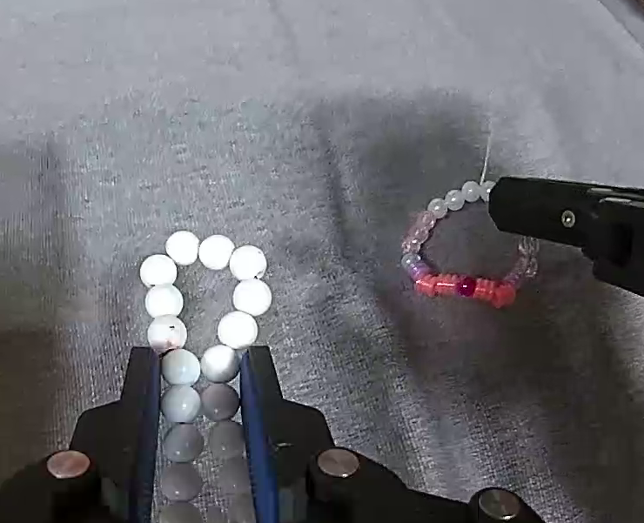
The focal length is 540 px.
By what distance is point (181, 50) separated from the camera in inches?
10.20

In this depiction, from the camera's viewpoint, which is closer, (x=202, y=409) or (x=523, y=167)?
(x=202, y=409)

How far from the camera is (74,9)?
278mm

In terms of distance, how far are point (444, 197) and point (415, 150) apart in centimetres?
2.8

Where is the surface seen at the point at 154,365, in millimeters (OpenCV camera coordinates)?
(-35, 23, 109)

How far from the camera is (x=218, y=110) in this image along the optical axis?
23.3 cm

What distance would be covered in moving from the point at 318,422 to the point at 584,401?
0.421 feet

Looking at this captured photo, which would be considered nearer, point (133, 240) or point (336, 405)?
point (336, 405)

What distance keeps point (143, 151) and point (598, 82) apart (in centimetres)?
30.2

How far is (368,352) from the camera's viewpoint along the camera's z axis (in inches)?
6.87

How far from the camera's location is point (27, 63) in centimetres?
23.8

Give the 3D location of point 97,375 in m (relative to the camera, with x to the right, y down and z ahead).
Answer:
(-0.069, 0.037, 0.155)

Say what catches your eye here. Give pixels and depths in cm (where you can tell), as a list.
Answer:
- white bead bracelet (207, 315)
- grey cloth (193, 46): 26.3 cm

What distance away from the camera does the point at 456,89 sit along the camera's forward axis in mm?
274

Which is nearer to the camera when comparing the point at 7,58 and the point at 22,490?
the point at 22,490

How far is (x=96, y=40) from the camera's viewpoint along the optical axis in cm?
25.7

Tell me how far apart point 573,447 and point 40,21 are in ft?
1.130

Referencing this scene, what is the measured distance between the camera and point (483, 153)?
24.5cm
